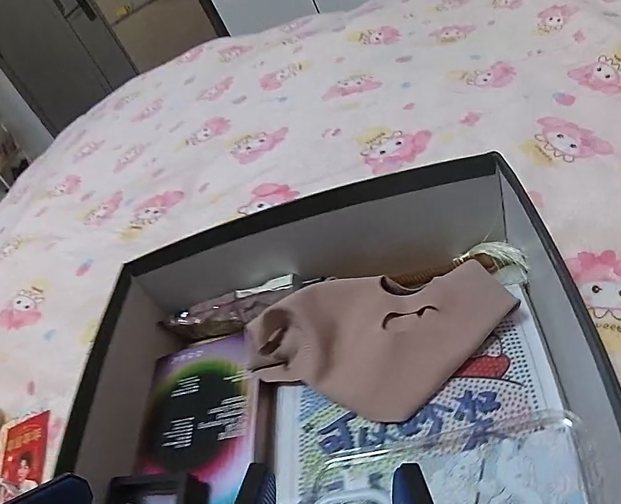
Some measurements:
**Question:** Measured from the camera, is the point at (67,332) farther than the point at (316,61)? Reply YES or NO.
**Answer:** NO

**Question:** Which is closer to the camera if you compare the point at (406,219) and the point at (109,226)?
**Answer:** The point at (406,219)

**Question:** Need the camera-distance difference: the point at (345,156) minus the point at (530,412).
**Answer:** 305 millimeters

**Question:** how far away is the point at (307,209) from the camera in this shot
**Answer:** 311 millimeters

